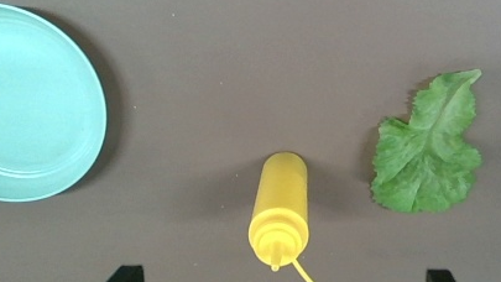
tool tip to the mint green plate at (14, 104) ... 43.4 centimetres
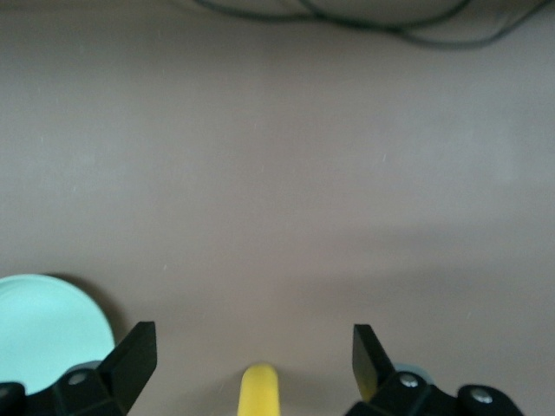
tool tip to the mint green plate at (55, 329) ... 38.9 centimetres
